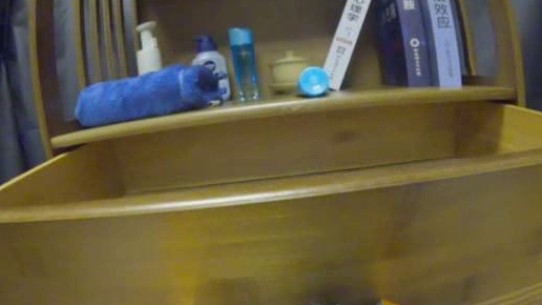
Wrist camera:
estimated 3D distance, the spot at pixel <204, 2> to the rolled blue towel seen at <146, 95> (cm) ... 37.3
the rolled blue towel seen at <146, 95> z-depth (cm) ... 37.3
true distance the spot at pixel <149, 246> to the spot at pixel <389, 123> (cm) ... 36.0
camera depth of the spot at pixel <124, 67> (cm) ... 55.3
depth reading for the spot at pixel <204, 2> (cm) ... 62.7
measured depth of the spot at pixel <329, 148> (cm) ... 42.5
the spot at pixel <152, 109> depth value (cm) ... 38.2
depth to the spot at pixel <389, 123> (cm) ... 41.5
